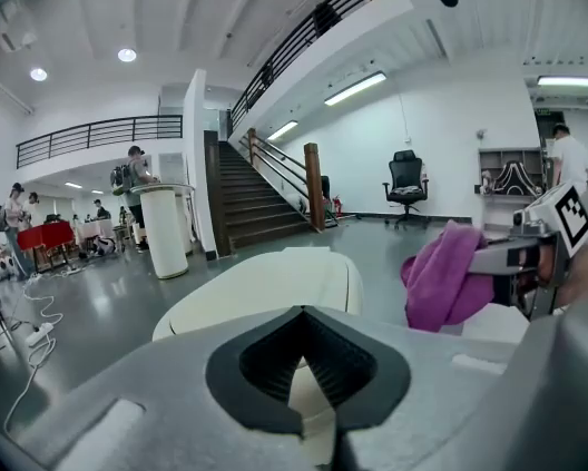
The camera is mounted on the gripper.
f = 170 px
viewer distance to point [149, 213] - 3.6ft
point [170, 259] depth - 4.1ft
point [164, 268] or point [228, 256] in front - Point [164, 268]
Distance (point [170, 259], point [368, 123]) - 11.5ft
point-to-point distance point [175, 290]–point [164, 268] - 1.0ft
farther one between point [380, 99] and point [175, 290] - Point [380, 99]
